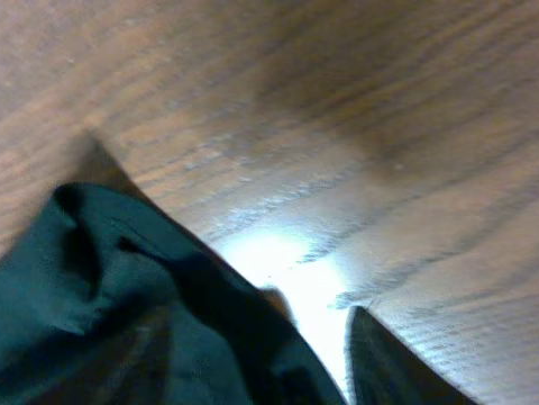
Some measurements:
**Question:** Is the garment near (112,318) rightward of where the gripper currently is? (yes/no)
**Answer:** No

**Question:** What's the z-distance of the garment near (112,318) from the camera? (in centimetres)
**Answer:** 16.3

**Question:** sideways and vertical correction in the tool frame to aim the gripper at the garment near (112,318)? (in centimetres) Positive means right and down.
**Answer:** -6.7, 4.5

